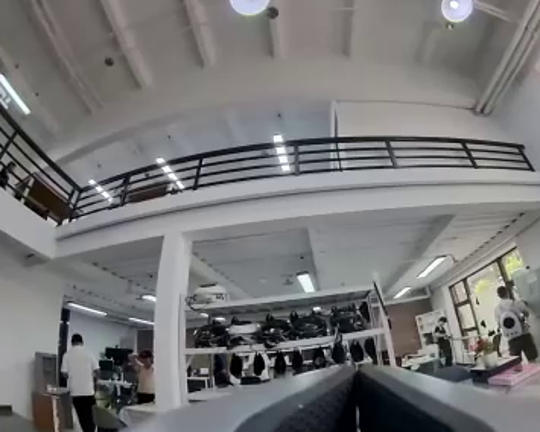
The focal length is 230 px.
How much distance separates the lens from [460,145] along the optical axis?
284.6cm

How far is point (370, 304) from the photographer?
7.983ft

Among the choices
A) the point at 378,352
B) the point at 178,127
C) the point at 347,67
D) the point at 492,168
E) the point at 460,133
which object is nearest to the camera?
the point at 378,352

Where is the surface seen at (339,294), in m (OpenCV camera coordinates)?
(0.668, 0.781, 2.128)

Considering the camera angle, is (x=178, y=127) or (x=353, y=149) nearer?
(x=353, y=149)

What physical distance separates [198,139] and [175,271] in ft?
15.312

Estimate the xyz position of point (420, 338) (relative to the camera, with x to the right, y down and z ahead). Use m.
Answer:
(4.507, 3.836, 5.422)

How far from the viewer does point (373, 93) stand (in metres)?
3.729

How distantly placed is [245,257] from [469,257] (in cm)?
517.6

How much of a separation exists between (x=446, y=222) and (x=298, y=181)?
2195 mm

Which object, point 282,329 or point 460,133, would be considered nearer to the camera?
point 282,329

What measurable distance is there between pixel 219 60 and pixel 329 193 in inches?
171.77

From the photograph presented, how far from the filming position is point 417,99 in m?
3.546

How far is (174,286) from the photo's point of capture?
2.407 meters

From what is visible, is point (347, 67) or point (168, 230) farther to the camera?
point (347, 67)

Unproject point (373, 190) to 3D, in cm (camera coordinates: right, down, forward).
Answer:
(112.1, -31.1, 239.5)

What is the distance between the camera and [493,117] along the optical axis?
3.184 metres

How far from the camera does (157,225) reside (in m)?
2.829

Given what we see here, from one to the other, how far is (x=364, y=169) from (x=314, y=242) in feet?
3.974

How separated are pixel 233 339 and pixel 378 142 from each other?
3.112m

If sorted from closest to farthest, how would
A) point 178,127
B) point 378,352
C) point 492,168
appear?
point 378,352, point 492,168, point 178,127

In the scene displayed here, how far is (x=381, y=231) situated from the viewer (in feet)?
10.569

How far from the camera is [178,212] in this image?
9.309ft
